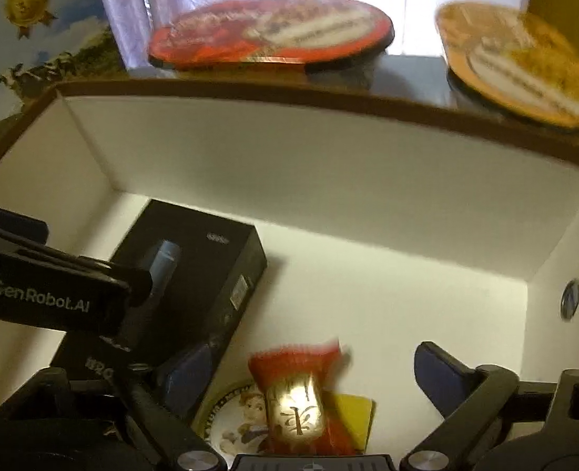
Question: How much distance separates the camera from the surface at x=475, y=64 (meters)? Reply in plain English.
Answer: The camera sees the surface at x=475, y=64 at a depth of 0.232 m.

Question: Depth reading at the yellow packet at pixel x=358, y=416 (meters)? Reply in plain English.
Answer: The camera sees the yellow packet at pixel x=358, y=416 at a depth of 0.189 m.

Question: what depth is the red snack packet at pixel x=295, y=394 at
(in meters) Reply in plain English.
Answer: Seen from the camera, the red snack packet at pixel x=295, y=394 lies at a depth of 0.185 m.

